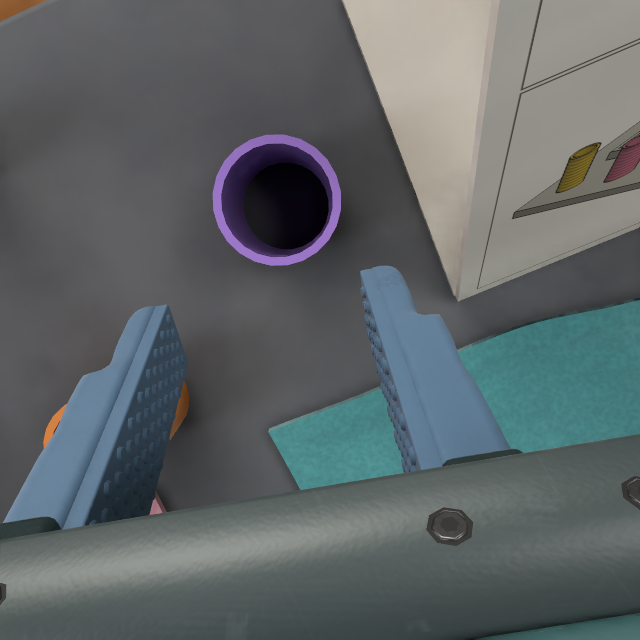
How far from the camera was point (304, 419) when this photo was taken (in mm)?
270

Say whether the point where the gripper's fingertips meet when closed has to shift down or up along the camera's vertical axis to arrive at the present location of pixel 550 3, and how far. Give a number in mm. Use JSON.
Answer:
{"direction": "up", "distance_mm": 62}

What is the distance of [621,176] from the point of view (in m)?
0.20

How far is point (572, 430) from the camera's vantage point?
274mm

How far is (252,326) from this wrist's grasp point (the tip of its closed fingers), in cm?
11.7

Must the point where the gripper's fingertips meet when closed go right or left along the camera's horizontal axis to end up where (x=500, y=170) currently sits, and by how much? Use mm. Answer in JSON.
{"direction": "right", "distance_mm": 66}

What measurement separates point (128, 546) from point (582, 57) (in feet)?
0.45

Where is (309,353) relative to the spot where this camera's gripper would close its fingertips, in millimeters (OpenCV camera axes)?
(8, 17, 118)

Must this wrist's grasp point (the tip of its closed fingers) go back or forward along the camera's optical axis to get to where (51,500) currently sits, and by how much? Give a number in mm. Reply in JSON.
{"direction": "back", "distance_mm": 64}

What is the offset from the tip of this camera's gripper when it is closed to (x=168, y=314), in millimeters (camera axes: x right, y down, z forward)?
(-27, -1, -6)

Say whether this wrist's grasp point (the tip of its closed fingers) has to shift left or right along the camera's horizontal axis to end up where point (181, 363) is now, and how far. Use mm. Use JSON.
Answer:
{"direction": "left", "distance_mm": 24}

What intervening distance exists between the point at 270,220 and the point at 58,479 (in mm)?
183

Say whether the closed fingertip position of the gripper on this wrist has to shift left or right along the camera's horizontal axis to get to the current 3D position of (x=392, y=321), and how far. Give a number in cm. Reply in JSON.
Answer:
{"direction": "right", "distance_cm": 2.9}

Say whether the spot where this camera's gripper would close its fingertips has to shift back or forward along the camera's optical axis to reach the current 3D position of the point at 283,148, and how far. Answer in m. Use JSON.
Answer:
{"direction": "forward", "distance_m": 0.054}

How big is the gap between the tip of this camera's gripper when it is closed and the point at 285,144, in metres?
0.07

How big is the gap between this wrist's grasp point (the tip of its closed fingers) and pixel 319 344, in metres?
0.12

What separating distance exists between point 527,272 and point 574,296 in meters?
0.03

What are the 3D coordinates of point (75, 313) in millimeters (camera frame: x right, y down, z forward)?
(-118, -3, 266)

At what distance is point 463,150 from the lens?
0.824ft

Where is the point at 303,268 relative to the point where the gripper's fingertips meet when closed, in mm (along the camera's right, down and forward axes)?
(6, -24, 111)
